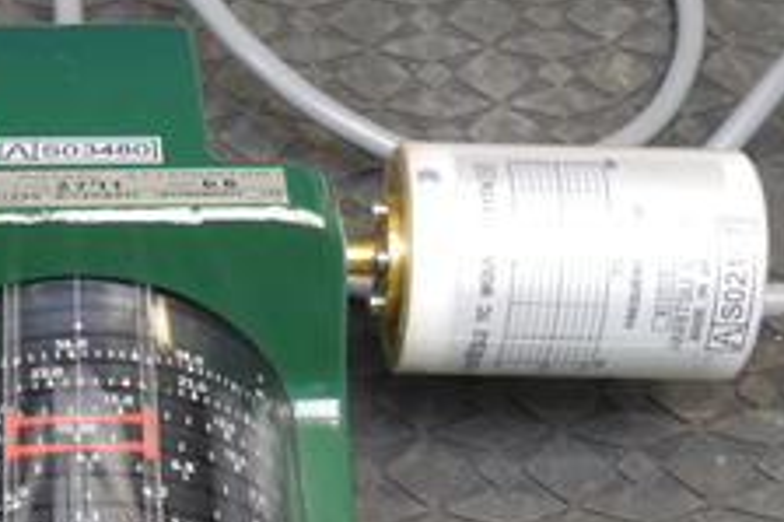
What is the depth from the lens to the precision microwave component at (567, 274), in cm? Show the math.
Edge pixels: (347, 256), (769, 266)
Real size across the line of sight ≈ 9.7 cm
Size in the image = √((769 − 347)² + (266 − 256)²) = 422 px
Focal length ≈ 2270 px
Distance = focal length × real size / size in the image = 2270 × 9.7 / 422 = 52.2 cm
